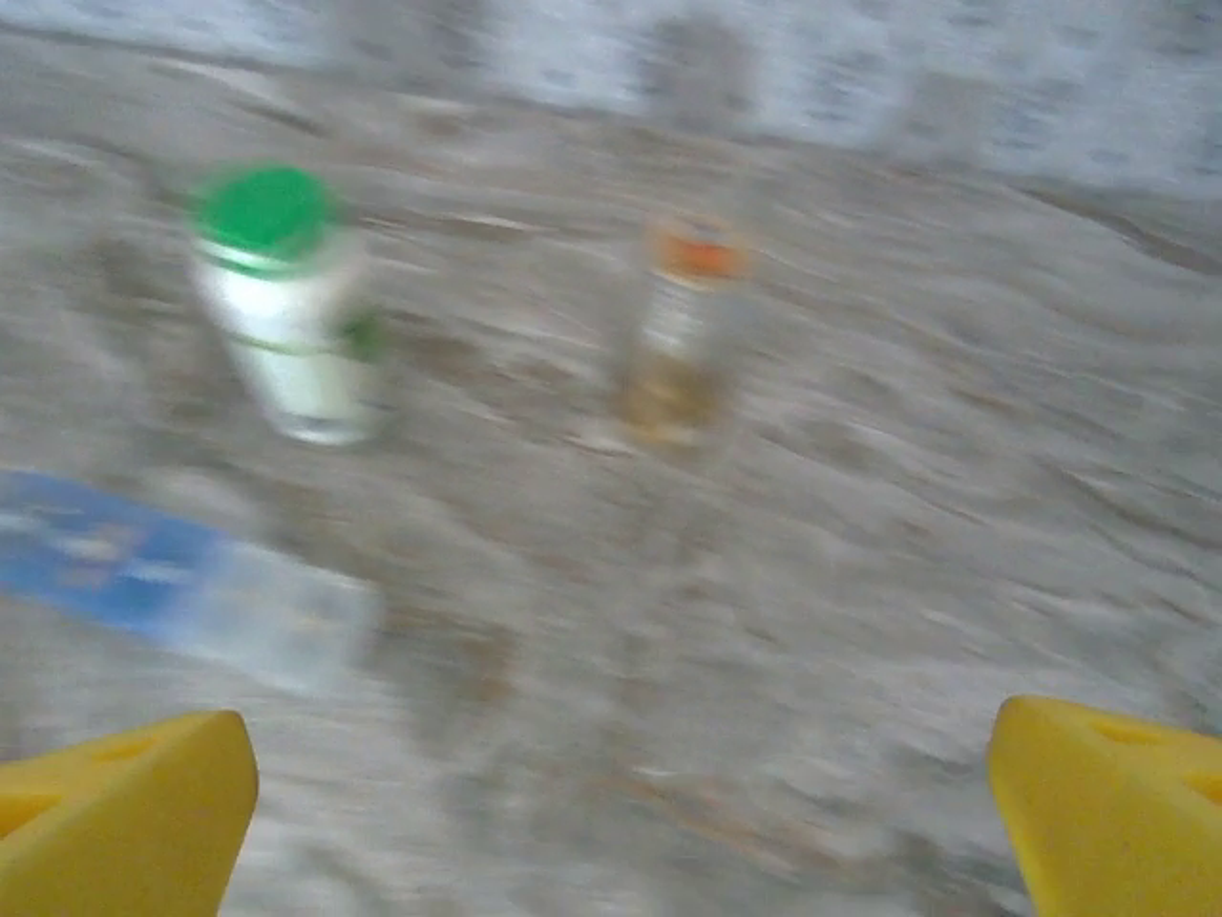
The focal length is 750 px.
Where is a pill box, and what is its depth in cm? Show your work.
Pixel: (182, 583)
Opposite edges: (155, 642), (196, 525)
Size in pixels = sqrt((196 - 155)^2 + (642 - 525)^2) = 124 px
Actual size ≈ 4.5 cm
Depth = focal length * actual size / size in pixels = 750 * 4.5 / 124 = 27.2 cm
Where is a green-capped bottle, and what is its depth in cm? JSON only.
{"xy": [289, 325], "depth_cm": 25.2}
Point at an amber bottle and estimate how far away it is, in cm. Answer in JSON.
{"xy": [678, 335], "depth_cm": 27.2}
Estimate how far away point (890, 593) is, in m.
0.293
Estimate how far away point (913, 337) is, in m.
0.376
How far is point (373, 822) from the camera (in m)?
0.233
